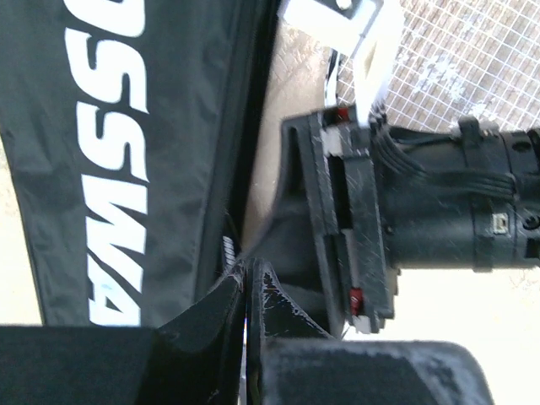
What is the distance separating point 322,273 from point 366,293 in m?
0.019

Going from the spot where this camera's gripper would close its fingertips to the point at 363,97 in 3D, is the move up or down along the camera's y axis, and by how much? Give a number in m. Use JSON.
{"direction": "up", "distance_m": 0.065}

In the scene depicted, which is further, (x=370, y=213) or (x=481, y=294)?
(x=481, y=294)

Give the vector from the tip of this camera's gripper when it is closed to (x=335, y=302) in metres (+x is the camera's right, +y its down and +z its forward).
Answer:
(0.034, 0.017, 0.007)

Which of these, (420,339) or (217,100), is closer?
(217,100)

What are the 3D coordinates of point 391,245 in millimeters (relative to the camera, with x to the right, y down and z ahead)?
(49, 17, 145)

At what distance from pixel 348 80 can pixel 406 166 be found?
11.9cm

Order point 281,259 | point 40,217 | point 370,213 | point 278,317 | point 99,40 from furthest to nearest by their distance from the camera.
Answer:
point 40,217 > point 99,40 > point 281,259 > point 370,213 > point 278,317

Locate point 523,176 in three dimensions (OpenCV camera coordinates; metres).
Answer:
(0.088, -0.009, 0.124)

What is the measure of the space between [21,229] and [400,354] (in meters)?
0.303

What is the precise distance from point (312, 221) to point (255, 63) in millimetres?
139

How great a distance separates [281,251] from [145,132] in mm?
132

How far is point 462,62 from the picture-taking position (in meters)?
0.237

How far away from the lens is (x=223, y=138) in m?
0.245

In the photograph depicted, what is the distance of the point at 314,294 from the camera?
166 mm

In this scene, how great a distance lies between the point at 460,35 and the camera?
0.772 feet

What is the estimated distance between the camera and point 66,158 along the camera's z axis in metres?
0.246

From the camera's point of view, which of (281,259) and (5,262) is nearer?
(281,259)

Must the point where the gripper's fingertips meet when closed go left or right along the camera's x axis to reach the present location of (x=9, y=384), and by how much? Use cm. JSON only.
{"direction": "left", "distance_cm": 1.6}

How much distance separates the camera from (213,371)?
4.9 centimetres

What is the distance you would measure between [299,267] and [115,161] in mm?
153

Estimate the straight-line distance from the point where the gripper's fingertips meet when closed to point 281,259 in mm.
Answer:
30

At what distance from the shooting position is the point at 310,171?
5.54 inches

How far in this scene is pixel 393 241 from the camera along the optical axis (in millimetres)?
144

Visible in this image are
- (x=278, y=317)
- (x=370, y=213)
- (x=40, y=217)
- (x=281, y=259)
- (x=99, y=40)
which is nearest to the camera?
(x=278, y=317)

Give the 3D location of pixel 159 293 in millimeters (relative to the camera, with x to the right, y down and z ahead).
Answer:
(-79, 65, 261)

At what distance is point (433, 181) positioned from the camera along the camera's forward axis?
0.136 meters
